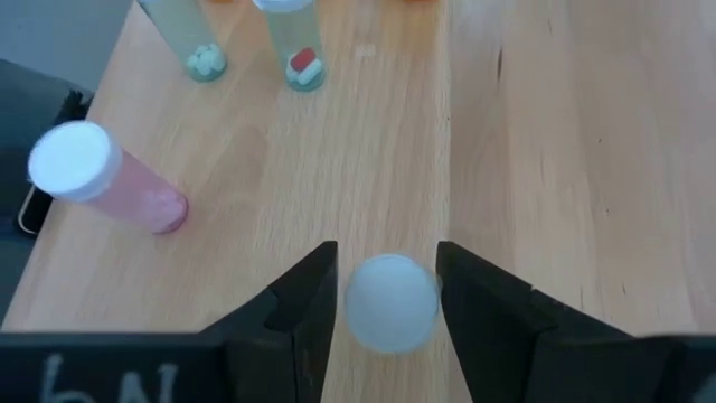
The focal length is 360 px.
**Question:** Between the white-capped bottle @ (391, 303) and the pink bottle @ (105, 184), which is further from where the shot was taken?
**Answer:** The pink bottle

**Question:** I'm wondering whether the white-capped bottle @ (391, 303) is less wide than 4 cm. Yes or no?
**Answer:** Yes

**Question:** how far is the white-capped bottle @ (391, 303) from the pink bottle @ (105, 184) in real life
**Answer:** ~10.3 cm

